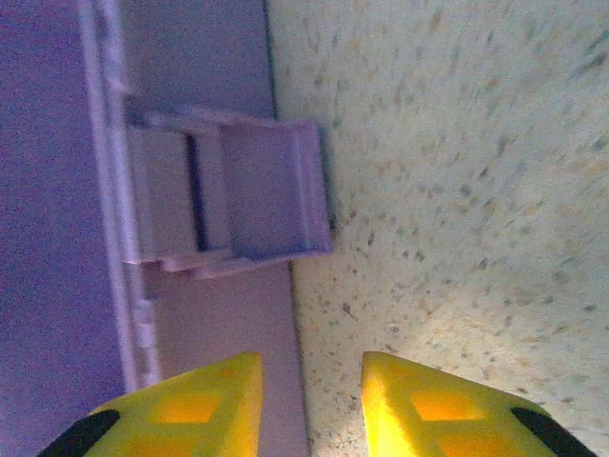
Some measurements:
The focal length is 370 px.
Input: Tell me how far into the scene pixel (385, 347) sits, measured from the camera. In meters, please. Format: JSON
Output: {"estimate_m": 0.130}
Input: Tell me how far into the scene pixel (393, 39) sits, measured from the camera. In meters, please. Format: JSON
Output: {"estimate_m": 0.118}
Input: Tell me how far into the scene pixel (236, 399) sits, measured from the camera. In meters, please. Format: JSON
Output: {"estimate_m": 0.067}
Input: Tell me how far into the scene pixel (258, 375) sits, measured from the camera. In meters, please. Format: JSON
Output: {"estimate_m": 0.085}
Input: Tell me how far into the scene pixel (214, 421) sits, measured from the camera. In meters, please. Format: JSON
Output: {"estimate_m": 0.060}
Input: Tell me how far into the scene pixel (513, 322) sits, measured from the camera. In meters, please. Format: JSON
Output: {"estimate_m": 0.106}
